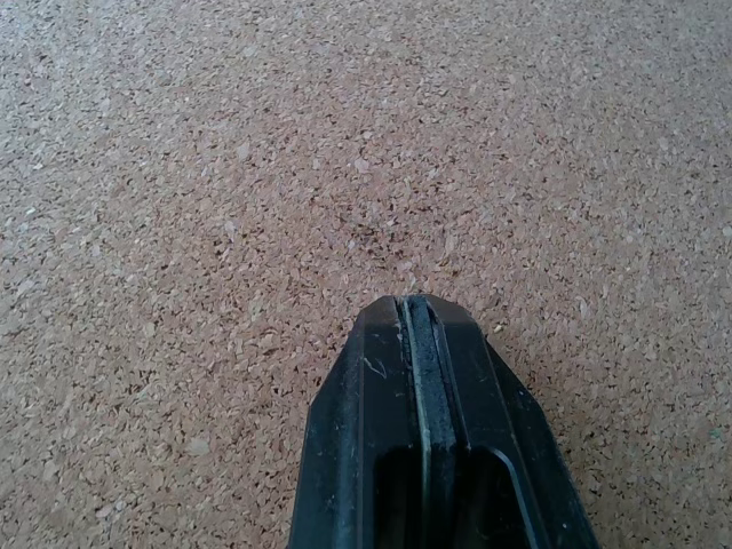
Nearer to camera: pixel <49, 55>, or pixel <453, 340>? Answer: pixel <453, 340>
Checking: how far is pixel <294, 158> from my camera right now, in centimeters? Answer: 12.5
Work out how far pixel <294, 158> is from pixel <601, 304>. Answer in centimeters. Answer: 8.9
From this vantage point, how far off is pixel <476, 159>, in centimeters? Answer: 12.7
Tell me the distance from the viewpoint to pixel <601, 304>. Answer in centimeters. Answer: 11.1
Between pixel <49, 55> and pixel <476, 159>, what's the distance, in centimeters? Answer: 13.5
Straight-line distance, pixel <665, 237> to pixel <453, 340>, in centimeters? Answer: 8.1
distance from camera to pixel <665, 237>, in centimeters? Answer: 11.9
